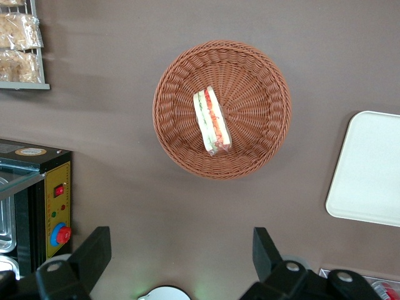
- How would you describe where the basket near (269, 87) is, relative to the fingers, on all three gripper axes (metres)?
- 0.160 meters right, 0.132 meters up and 0.386 meters forward
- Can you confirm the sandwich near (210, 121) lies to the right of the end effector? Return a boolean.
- true
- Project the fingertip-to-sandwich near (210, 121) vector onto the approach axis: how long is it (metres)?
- 0.329 meters
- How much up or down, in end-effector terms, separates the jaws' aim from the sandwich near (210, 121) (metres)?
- 0.061 meters up
